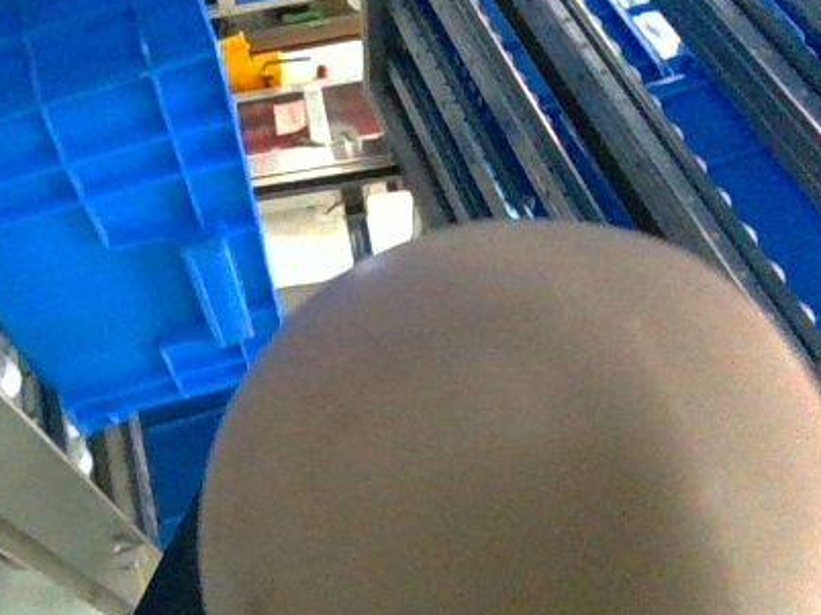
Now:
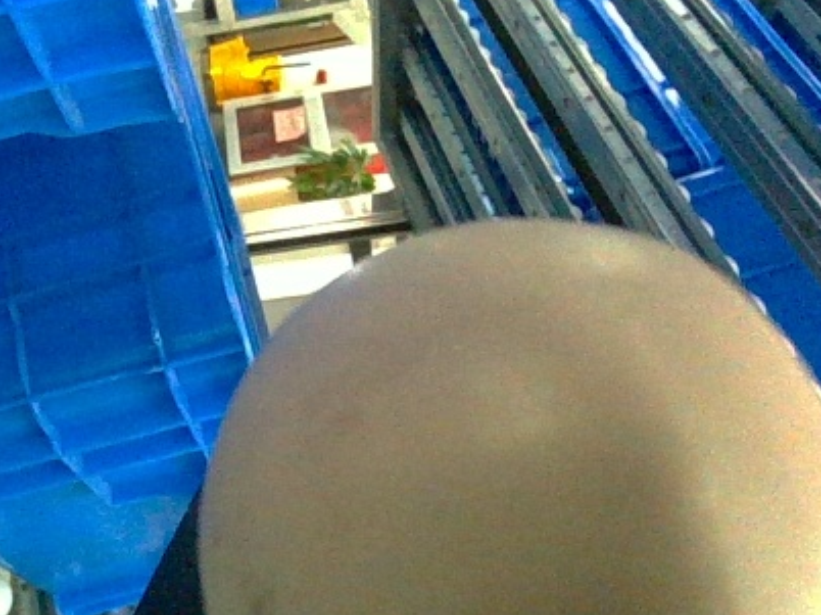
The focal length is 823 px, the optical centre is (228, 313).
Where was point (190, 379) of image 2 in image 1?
[175, 92]
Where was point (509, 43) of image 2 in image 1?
out of view
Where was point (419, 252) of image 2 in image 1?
on the gripper
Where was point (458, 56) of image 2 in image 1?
out of view
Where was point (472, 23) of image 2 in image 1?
out of view
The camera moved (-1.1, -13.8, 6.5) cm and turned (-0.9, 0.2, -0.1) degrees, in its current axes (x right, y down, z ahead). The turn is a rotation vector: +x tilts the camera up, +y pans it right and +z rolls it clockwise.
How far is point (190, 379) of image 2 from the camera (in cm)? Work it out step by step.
Match in image 1: (175, 92)
Lens distortion: small
With the camera's turn undone = (175, 92) rotated by (0.9, -0.2, 0.1) degrees = (172, 78)
Shift in y = 78 - 379 = -301 px
Pixels from centre = 78 - 313 = -235 px
Depth = (focal length * move down - pixels from centre * move ahead) / shift = (823 * (-13.8) - (-235) * 6.5) / (-301) = (-11357.4 - (-1527.5)) / (-301) = -9829.9 / (-301) = 32.7 cm
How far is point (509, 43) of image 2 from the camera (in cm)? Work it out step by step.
Match in image 1: out of view, so can't triangulate
Estimated depth ≈ 95.9 cm
